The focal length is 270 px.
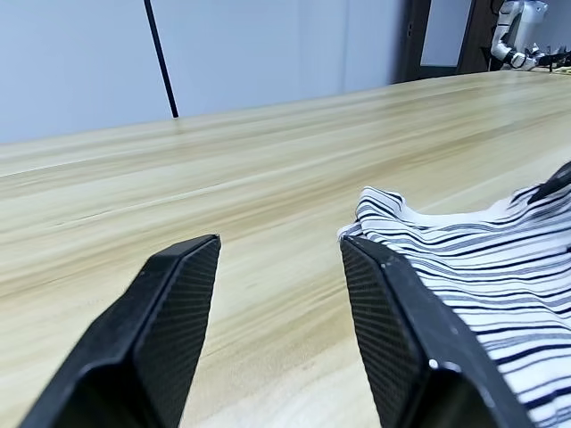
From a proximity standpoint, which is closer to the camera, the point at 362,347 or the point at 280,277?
the point at 362,347

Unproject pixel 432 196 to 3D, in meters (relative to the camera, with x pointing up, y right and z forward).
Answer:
(0.041, 0.183, 0.343)

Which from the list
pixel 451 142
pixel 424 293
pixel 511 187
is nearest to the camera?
pixel 424 293

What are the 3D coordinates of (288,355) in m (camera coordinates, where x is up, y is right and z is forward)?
(-0.085, 0.001, 0.182)

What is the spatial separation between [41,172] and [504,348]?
26.58 inches

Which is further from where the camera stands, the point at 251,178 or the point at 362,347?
the point at 251,178

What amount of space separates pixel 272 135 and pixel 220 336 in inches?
20.07

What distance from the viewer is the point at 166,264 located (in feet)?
0.230

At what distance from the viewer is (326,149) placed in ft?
1.698

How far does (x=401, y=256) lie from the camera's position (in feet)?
0.235

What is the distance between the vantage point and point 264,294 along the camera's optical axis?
0.226 metres

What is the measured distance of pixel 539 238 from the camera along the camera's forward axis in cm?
25.4

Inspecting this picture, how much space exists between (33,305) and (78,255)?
0.064 metres

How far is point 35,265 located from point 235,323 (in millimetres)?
219

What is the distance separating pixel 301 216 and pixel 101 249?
21.7 cm

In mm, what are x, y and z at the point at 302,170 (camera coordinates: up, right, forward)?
(94, 25, 435)

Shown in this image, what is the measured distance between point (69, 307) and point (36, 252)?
0.112 meters

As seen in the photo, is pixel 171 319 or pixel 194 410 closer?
pixel 171 319

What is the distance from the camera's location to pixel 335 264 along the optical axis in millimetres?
252

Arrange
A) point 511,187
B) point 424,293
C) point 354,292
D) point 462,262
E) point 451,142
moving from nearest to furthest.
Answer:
point 424,293, point 354,292, point 462,262, point 511,187, point 451,142

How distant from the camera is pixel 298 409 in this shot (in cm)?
15.5

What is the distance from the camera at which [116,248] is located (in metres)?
0.283

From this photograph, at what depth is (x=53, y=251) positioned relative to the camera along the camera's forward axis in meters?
0.283
